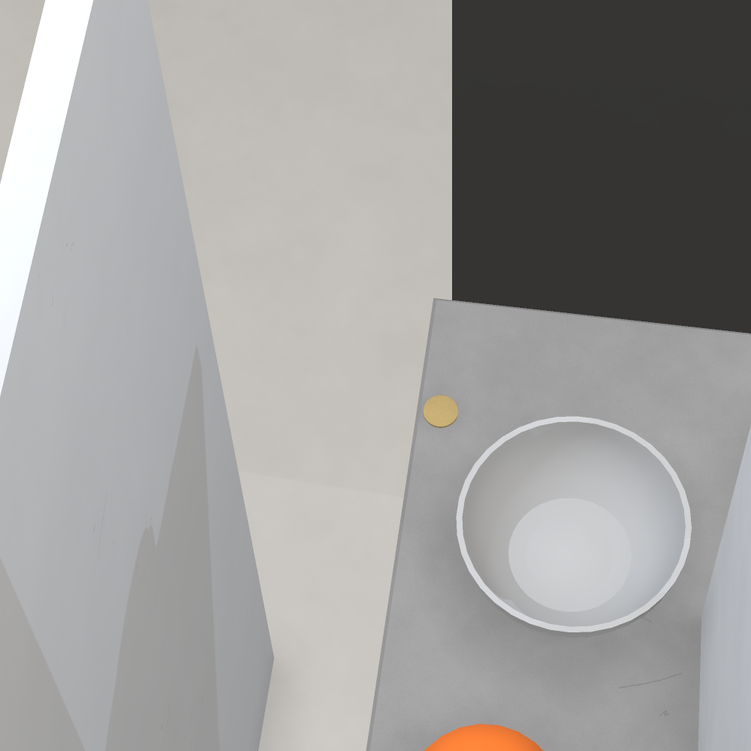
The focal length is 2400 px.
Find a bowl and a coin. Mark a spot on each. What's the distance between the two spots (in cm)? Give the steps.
Bowl: at (573, 526), depth ~ 124.7 cm
Coin: at (440, 411), depth ~ 128.1 cm
Gap in the image plane ~ 9.0 cm
Depth gap = 128.1 - 124.7 = 3.4 cm
Straight-line distance = sqrt(gap in the image plane**2 + depth gap**2) = sqrt(9.0**2 + 3.4**2) = 9.6 cm
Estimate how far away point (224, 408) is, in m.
1.500
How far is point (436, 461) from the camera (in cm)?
127.0
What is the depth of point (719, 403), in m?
1.280
